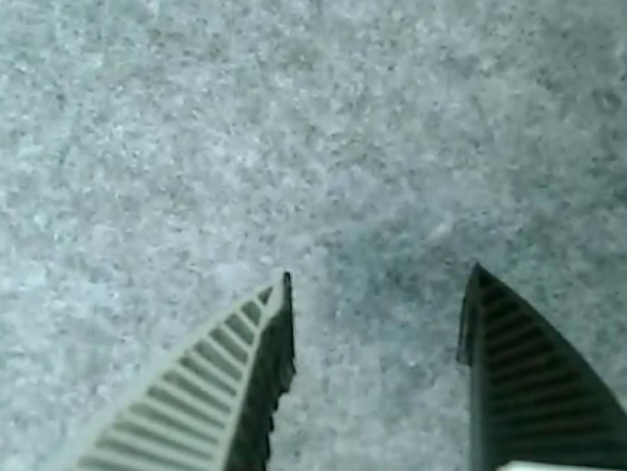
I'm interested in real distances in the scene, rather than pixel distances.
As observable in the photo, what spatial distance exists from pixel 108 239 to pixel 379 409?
6.4 centimetres

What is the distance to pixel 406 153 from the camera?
0.126 meters

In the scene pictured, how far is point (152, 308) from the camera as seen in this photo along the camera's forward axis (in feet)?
0.447

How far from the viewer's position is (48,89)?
13.0cm

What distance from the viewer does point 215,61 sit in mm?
126

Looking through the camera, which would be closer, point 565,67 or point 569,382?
point 569,382

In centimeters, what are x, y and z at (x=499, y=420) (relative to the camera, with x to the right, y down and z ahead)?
(2.4, 2.4, 8.7)

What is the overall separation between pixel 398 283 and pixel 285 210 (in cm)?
2.7

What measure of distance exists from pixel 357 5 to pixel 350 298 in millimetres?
56

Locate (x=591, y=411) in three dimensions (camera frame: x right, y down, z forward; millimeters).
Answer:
(37, 23, 87)

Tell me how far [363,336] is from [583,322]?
44mm

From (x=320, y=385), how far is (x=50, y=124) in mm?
74

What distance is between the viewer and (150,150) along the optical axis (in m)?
0.131

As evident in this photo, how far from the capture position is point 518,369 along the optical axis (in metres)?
0.096

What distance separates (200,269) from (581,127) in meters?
0.079

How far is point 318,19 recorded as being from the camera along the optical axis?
123mm

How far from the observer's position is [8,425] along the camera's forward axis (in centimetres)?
14.5

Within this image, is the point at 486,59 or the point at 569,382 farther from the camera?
the point at 486,59

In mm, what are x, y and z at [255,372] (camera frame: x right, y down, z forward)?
(-8, 20, 100)

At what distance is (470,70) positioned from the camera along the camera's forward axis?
0.398 feet
